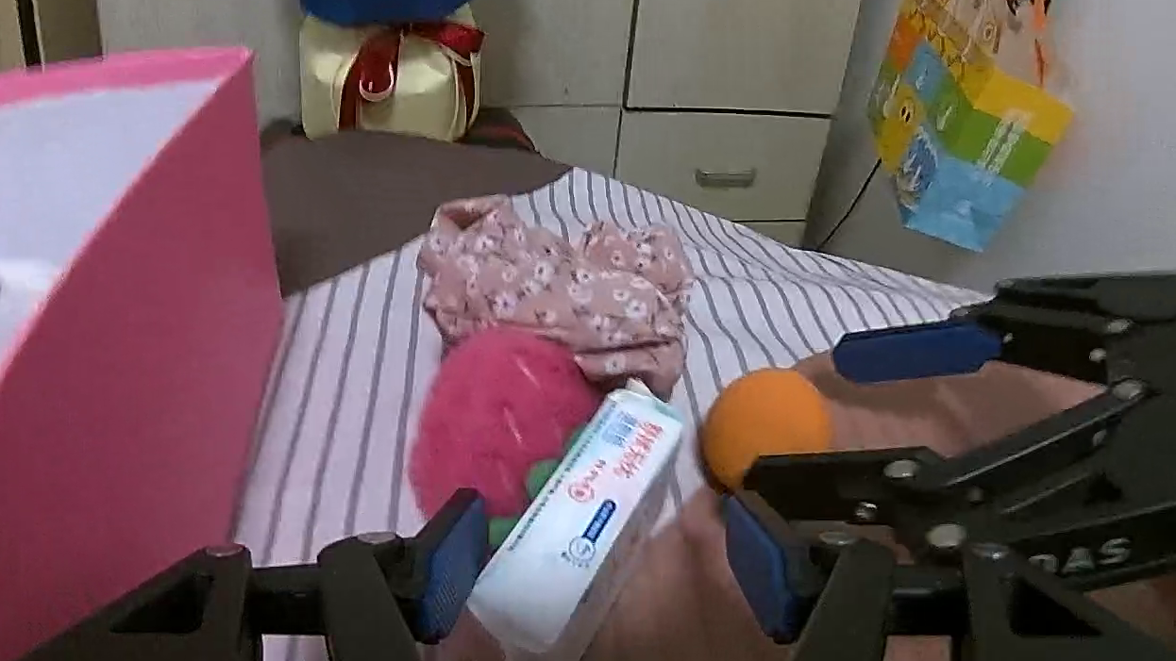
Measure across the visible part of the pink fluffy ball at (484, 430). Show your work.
True size: about 5.7 cm
Endpoints: (424, 514), (551, 340)
Size in the image = sqrt((551 - 424)^2 + (514 - 340)^2) = 215 px
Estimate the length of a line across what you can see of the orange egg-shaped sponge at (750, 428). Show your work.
True size: about 4.2 cm
Endpoints: (699, 450), (824, 398)
Size in the image = sqrt((824 - 699)^2 + (450 - 398)^2) = 135 px
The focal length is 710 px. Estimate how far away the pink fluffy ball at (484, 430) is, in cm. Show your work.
Distance = focal length * true size / size in the image = 710 * 5.7 / 215 = 18.8 cm
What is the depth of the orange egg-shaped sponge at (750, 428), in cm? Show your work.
Distance = focal length * true size / size in the image = 710 * 4.2 / 135 = 22.1 cm
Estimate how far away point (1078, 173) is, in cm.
56.2
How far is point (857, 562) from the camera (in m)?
0.094
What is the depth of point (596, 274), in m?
0.204
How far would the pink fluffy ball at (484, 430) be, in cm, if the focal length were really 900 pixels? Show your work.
Distance = focal length * true size / size in the image = 900 * 5.7 / 215 = 23.9 cm
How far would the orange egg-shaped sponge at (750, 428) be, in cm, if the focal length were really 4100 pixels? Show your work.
Distance = focal length * true size / size in the image = 4100 * 4.2 / 135 = 127.6 cm
